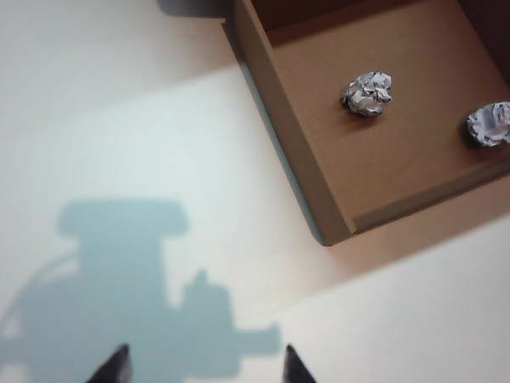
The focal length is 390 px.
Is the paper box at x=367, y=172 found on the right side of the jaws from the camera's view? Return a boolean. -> True
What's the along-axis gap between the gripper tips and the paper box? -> 21.4 centimeters
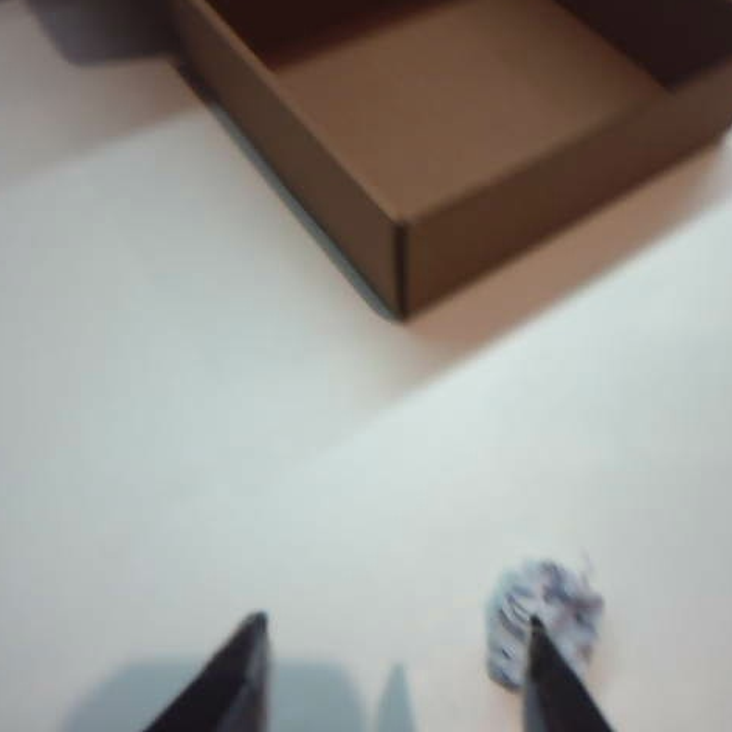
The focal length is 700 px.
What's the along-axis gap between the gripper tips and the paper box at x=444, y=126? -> 30.0 centimeters
